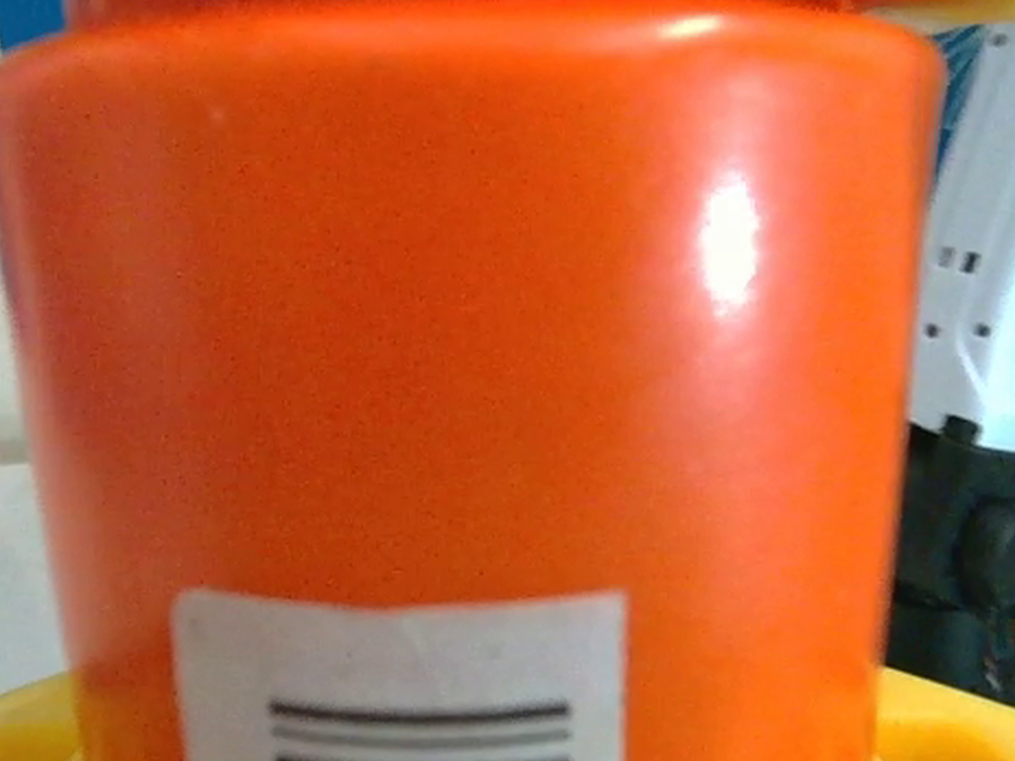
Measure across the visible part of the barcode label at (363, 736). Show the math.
Physical size ≈ 2.5 cm
Opposite edges: (187, 736), (622, 736)
Apparent size = 622 - 187 = 435 px
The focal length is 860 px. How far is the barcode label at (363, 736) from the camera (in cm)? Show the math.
Distance from the camera = focal length × physical size / apparent size = 860 × 2.5 / 435 = 4.9 cm
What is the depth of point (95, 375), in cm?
4.8
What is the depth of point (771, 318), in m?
0.05
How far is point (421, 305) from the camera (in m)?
0.04
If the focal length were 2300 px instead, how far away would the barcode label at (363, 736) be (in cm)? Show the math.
Distance from the camera = focal length × physical size / apparent size = 2300 × 2.5 / 435 = 13.2 cm
